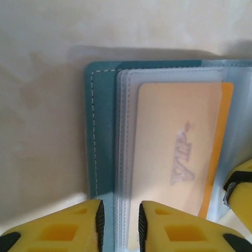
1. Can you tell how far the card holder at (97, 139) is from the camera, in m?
About 0.094m
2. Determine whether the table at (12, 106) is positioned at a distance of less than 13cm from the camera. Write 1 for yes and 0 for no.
1
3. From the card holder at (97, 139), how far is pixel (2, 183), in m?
About 0.041m
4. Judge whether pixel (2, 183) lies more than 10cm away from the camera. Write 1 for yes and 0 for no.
0
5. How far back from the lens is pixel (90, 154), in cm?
About 9.6cm
